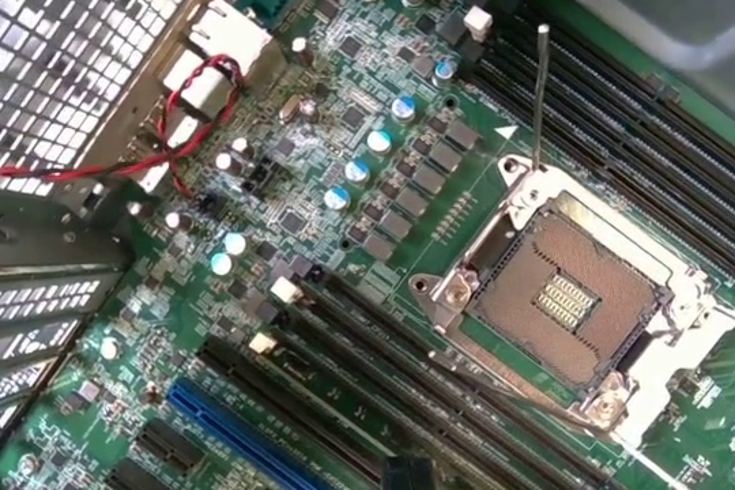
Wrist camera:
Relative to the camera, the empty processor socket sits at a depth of twenty centimetres.
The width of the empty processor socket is six centimetres.
